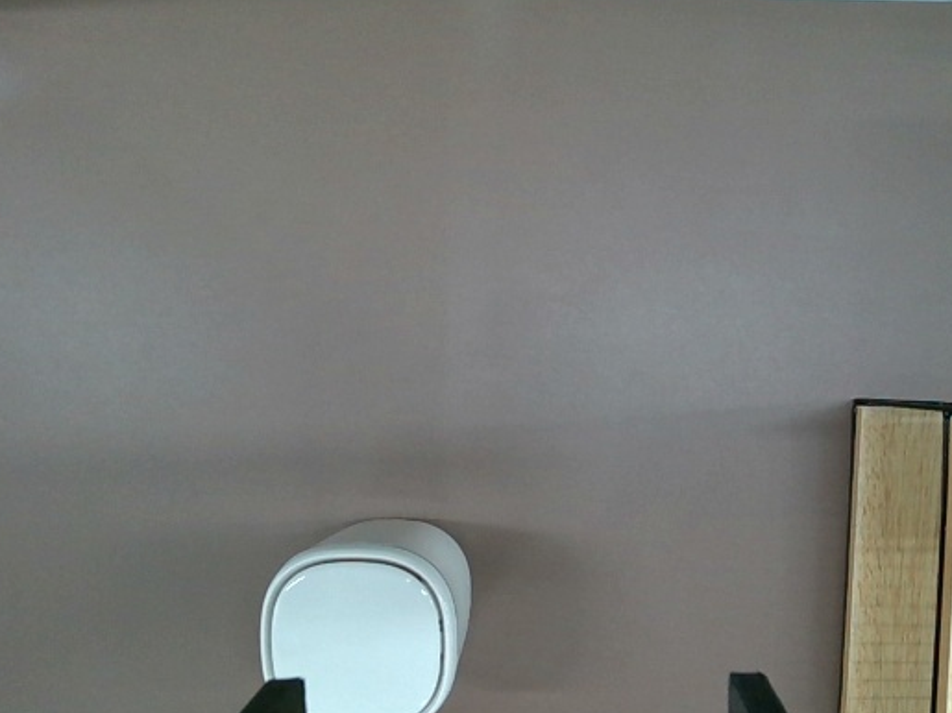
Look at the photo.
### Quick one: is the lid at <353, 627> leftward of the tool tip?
Yes.

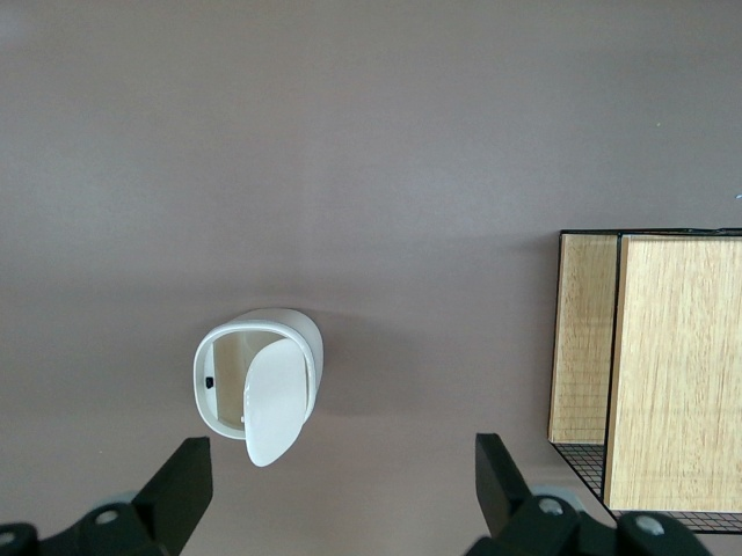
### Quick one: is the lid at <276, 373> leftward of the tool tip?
Yes.

